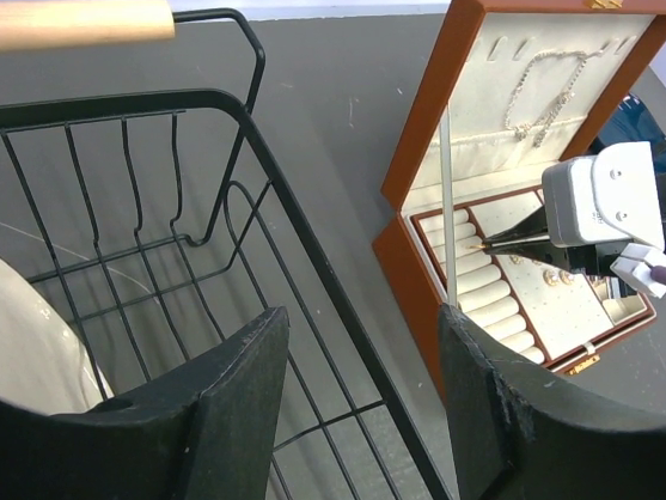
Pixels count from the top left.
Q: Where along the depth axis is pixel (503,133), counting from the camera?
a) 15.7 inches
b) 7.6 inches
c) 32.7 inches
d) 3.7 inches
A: a)
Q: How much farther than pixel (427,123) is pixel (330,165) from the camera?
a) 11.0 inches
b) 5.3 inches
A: b)
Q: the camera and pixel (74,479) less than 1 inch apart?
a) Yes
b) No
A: b)
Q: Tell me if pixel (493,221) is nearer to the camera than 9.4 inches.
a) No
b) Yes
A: a)
